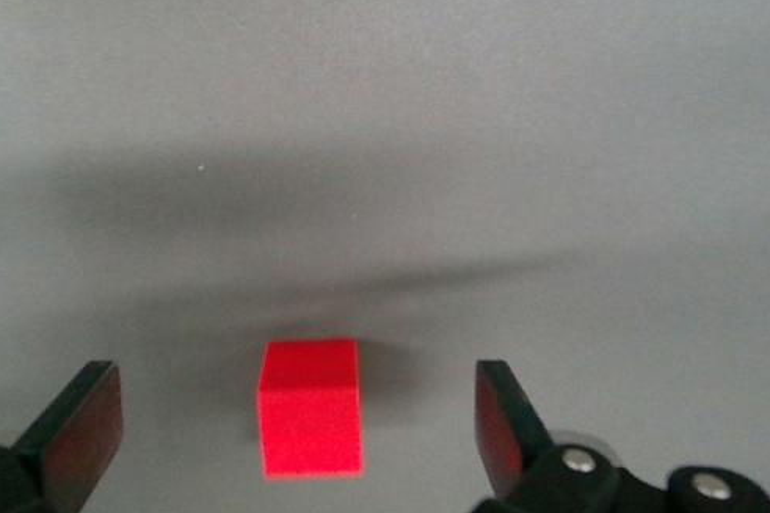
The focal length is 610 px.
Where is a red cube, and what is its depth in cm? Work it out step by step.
Location: (311, 408)
Edge pixels: (306, 339), (312, 477)
Span in pixels = sqrt((312 - 306)**2 + (477 - 339)**2) = 138 px
Physical span ~ 4.9 cm
Distance from the camera = focal length * physical span / span in pixels = 610 * 4.9 / 138 = 21.7 cm
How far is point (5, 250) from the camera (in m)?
0.232
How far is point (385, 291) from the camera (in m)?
0.236
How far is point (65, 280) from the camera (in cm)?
23.4
